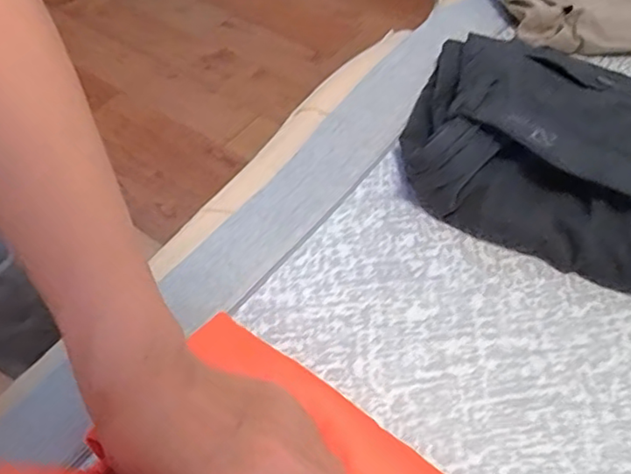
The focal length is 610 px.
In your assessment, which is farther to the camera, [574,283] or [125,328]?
[574,283]

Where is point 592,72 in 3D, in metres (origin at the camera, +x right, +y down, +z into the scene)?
(0.223, -0.133, 0.482)

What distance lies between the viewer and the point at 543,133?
0.410 metres

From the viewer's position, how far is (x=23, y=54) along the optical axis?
10.68 inches

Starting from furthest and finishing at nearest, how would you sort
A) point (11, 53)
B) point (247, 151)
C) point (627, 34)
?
point (247, 151), point (627, 34), point (11, 53)

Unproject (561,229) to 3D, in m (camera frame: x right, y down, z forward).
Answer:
(0.168, -0.005, 0.408)

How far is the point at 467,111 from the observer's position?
0.419 meters

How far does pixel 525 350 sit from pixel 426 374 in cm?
6.7

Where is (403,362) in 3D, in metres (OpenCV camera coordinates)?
(0.057, 0.080, 0.390)

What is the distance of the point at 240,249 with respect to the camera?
0.449 meters

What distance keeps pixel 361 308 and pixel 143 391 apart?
172 millimetres

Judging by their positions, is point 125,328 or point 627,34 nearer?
point 125,328

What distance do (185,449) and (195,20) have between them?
58.14 inches

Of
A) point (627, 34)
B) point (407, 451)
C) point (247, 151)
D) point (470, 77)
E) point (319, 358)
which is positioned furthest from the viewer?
point (247, 151)

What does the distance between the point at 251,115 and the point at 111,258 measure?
1.141 meters

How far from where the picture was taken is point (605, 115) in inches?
16.82

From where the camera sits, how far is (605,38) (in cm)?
54.1

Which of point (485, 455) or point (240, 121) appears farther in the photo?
point (240, 121)

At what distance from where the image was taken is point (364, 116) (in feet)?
1.664

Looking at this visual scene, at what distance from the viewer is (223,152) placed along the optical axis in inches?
51.15

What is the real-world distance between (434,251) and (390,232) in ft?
0.116

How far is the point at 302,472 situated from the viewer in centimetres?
28.5

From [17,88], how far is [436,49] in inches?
14.72
